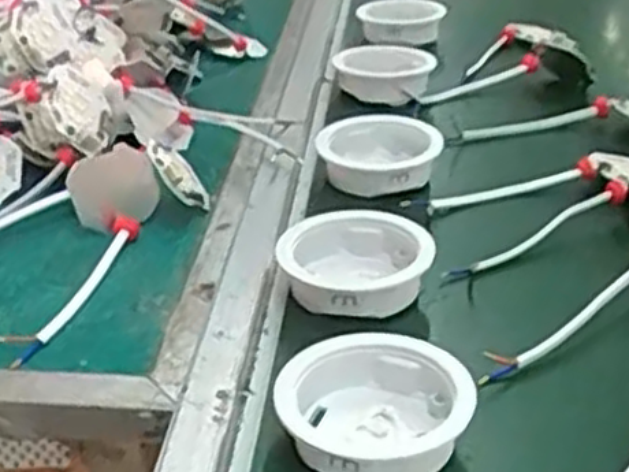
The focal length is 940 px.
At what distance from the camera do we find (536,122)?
66.0cm

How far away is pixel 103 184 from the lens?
0.526m

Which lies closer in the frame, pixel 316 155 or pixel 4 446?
pixel 4 446

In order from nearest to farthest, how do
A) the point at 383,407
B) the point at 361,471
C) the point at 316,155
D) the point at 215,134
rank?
the point at 361,471 < the point at 383,407 < the point at 316,155 < the point at 215,134

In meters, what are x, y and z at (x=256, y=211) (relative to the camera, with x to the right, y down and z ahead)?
(-0.031, -0.013, 0.509)

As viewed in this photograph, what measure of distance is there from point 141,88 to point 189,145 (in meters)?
0.049

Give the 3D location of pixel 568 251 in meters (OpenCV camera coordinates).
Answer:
(0.136, 0.008, 0.504)

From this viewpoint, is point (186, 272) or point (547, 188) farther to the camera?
point (547, 188)

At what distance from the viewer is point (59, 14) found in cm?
65.8

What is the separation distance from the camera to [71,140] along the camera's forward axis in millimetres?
552

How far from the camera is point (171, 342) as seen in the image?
1.421 ft

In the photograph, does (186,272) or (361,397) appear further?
(186,272)

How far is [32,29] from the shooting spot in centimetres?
62.5

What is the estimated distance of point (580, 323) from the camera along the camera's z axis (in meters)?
0.433

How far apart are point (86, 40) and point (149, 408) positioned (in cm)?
35.6

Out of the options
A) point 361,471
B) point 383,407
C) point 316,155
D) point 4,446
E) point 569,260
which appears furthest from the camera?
point 316,155

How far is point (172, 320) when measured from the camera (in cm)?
44.9

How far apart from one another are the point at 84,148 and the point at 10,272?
98mm

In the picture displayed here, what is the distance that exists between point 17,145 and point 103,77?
0.223ft

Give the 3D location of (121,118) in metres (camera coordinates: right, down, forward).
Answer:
(-0.121, -0.074, 0.588)

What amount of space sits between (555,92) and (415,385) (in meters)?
0.437

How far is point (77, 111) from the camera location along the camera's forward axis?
0.565m

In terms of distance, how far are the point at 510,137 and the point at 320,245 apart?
22.2 cm
